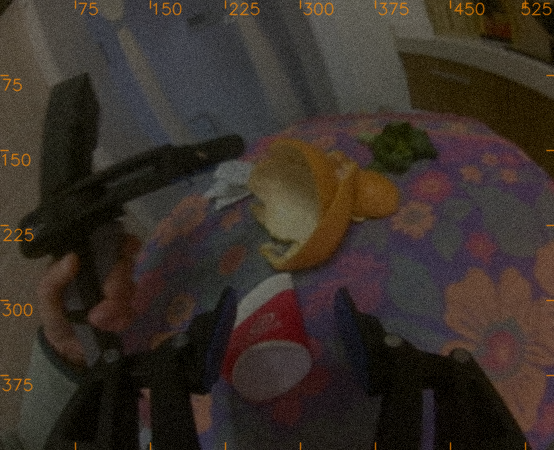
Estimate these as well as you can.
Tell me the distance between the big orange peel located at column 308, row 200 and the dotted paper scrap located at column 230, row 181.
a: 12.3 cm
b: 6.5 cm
a
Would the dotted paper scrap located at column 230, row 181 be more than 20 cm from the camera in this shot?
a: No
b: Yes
b
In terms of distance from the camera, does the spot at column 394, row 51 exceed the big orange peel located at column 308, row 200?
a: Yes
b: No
a
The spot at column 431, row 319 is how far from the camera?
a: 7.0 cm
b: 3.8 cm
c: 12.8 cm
c
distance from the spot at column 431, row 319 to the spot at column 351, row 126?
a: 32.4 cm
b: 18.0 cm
a
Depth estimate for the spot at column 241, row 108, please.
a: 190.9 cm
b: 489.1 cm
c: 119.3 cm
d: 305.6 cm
a
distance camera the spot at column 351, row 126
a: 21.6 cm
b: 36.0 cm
b
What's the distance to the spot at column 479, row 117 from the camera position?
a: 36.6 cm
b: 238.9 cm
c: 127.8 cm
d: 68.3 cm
a
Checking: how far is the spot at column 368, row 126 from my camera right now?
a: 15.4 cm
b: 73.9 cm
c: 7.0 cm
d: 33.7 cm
d
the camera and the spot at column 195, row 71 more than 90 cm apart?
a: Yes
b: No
a
